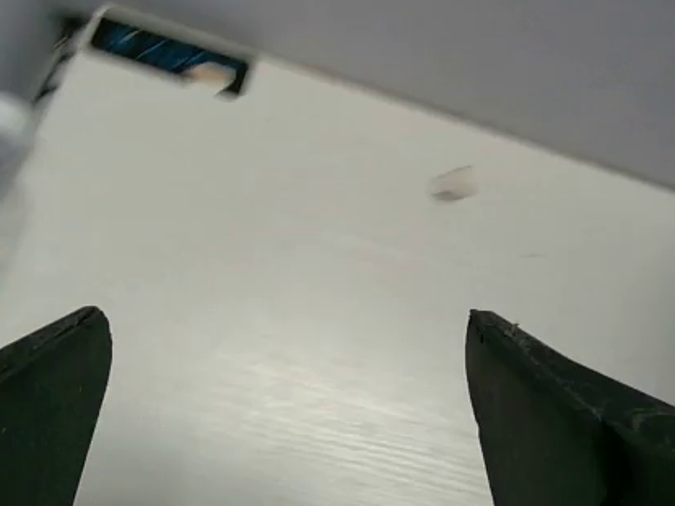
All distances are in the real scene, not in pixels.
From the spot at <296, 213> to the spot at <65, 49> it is 195 millimetres.
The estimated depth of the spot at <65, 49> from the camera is 422 millimetres.
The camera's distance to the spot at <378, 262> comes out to 404 millimetres.
